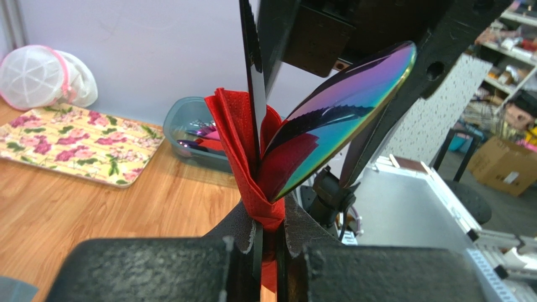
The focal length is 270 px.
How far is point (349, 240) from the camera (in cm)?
61.5
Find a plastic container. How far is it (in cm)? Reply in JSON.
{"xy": [189, 110], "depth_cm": 74.7}
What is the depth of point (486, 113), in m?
3.461
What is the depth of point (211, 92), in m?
0.756
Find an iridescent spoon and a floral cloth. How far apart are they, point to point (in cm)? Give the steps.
Iridescent spoon: pixel (334, 113), depth ≈ 8.4 cm
Floral cloth: pixel (66, 139), depth ≈ 60.3 cm
Offset across the image ≈ 48.1 cm
Depth offset = 60.3 - 8.4 = 51.9 cm
Straight-line distance = √(offset across the image² + depth offset²) = √(48.1² + 51.9²) = 70.8 cm
